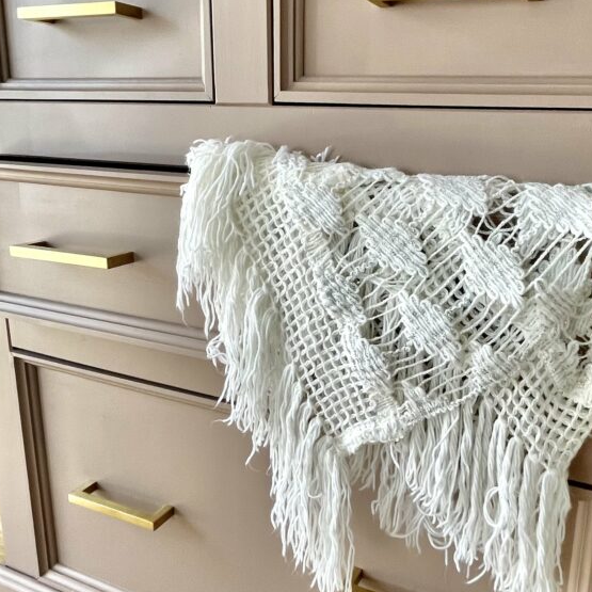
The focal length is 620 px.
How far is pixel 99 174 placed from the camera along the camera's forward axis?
2.26 feet

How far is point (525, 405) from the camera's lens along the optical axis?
1.59 feet

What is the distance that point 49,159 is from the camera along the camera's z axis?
0.78 metres

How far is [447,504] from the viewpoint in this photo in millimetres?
524

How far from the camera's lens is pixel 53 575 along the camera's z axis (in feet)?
3.20

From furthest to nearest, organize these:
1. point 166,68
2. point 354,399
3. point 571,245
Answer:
point 166,68
point 354,399
point 571,245

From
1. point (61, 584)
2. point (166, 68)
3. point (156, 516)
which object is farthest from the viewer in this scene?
point (61, 584)

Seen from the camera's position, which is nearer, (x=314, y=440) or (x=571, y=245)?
(x=571, y=245)

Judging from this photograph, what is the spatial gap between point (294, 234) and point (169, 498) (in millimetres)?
431

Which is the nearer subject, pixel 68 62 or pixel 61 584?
pixel 68 62

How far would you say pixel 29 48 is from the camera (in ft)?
2.52

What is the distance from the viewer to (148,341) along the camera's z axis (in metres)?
0.72

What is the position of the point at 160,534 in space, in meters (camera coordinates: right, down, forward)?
(-0.16, 0.30, 0.84)

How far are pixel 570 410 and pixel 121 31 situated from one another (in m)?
0.59

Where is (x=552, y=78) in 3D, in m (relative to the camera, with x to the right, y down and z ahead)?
(0.21, -0.18, 0.49)

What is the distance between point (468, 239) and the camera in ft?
1.54

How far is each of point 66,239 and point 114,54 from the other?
22 cm

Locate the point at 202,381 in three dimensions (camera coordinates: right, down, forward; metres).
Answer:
(-0.10, 0.09, 0.73)

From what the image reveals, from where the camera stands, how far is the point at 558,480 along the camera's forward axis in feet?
1.60

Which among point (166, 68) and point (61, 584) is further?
point (61, 584)

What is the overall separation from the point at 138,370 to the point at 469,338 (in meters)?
0.44

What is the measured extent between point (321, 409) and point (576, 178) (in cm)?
30

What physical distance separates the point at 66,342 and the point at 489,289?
1.87ft
